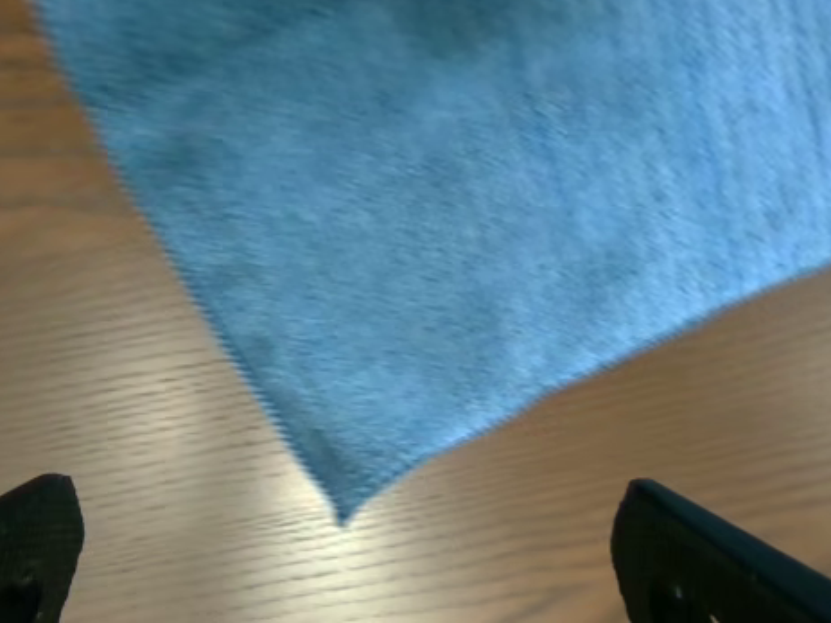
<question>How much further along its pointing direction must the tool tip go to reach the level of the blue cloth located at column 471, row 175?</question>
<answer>114 millimeters</answer>
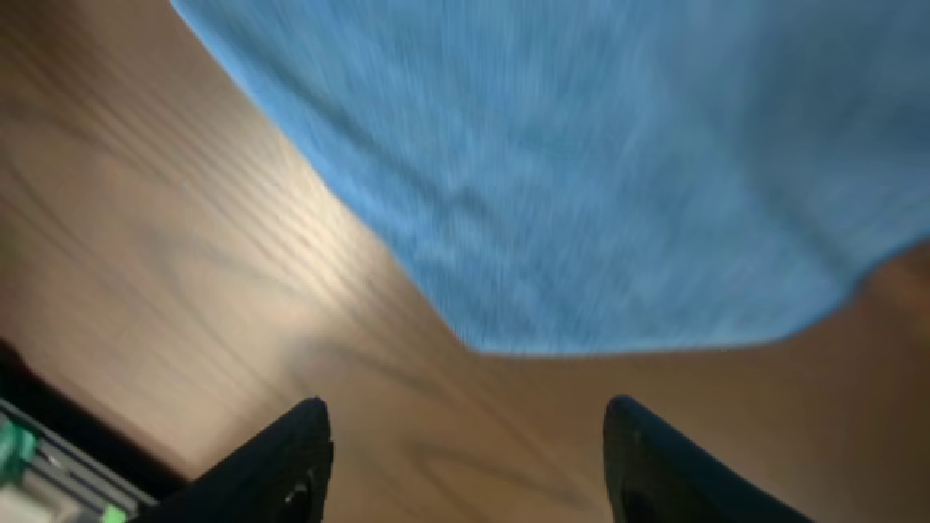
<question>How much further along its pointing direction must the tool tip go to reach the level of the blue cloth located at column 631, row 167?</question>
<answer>124 millimeters</answer>
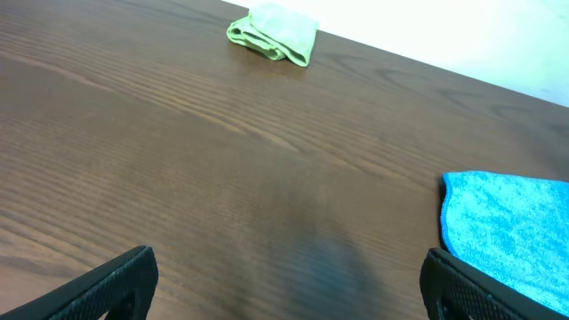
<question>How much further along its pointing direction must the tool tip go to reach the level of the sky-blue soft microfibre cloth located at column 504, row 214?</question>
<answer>181 millimeters</answer>
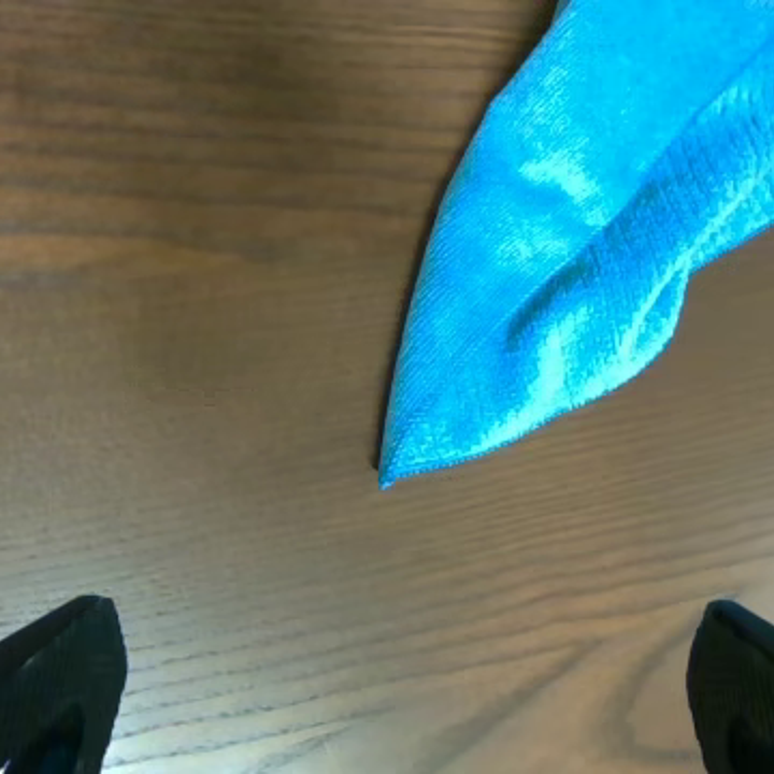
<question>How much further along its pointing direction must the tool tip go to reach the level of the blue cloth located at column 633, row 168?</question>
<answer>237 millimeters</answer>
